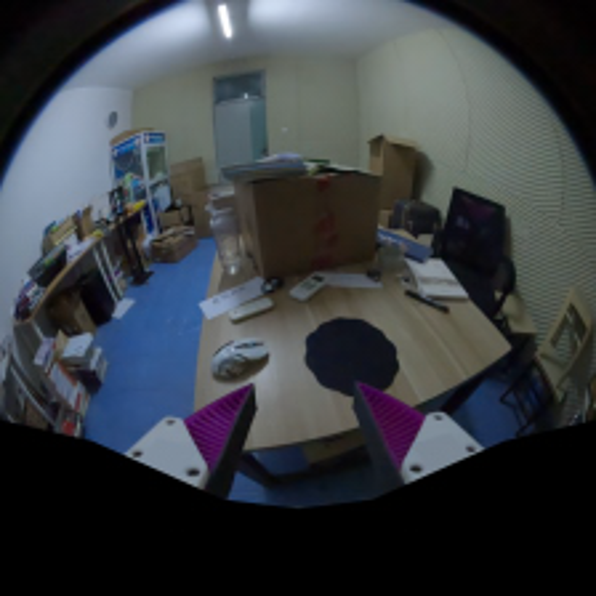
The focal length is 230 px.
Q: depth check: the wooden table at <294, 400> vs point <328, 184>, which is farther
A: point <328, 184>
Q: I want to know how far the light grey mouse at <243, 355> is from point <328, 184>.
A: about 50.1 centimeters
Q: What's the camera's distance to the black chair at <474, 240>?
A: about 122.3 centimeters
Q: Is point <145, 147> or the light grey mouse at <243, 355> the nearer one?
A: the light grey mouse at <243, 355>
